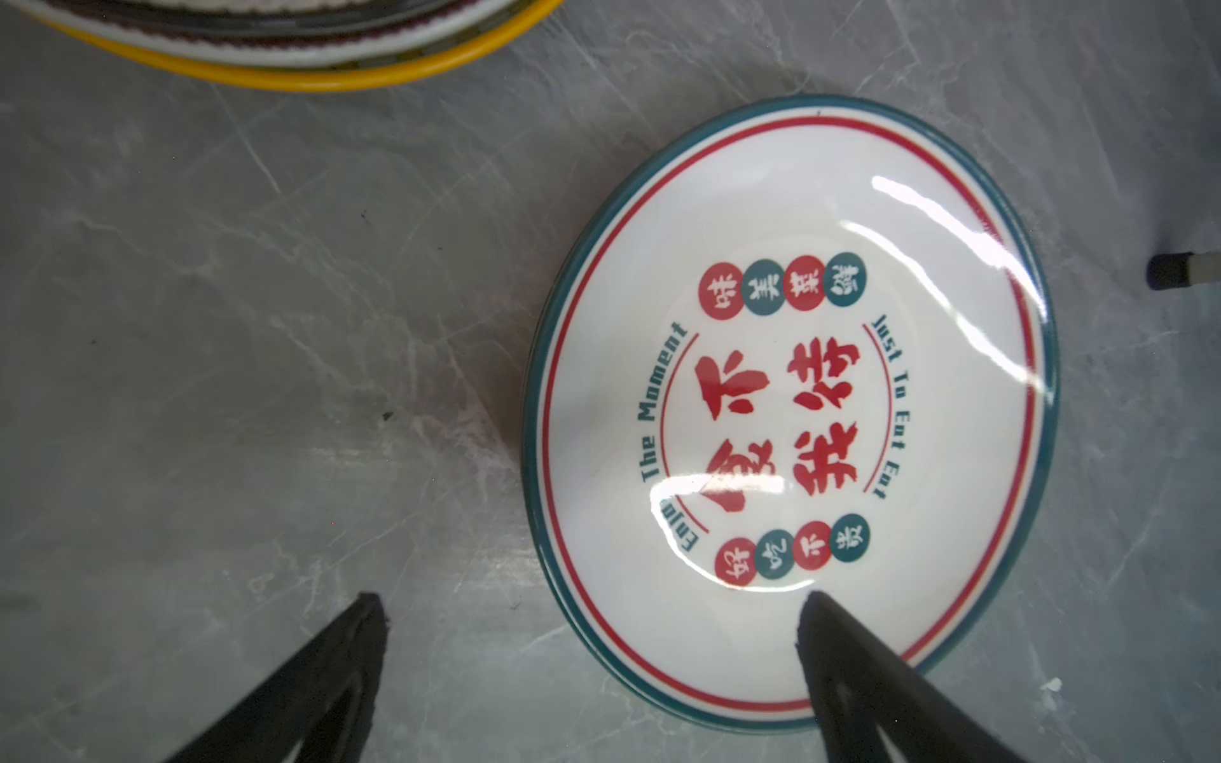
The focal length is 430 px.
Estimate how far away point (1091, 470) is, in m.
0.21
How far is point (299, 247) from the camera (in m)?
0.13
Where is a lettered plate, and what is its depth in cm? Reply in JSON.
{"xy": [792, 409], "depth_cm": 15.7}
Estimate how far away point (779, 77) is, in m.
0.16
